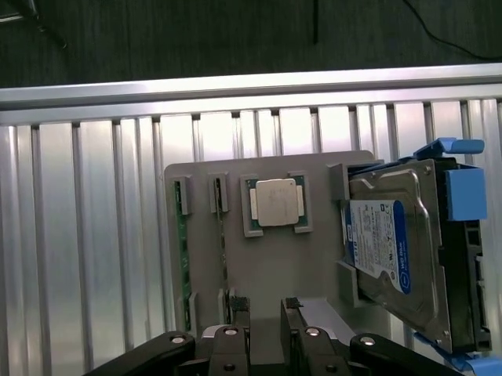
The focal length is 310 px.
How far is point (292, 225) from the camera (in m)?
0.30
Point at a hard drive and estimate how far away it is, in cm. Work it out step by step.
Position in the image: (416, 256)
Edge pixels: (405, 161), (421, 333)
Size in pixels = sqrt((421 - 405)^2 + (333 - 161)^2) = 173 px
True size: about 10.1 cm
Depth = focal length * true size / size in pixels = 310 * 10.1 / 173 = 18.1 cm
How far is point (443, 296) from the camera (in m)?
0.16
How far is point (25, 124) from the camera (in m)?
0.30
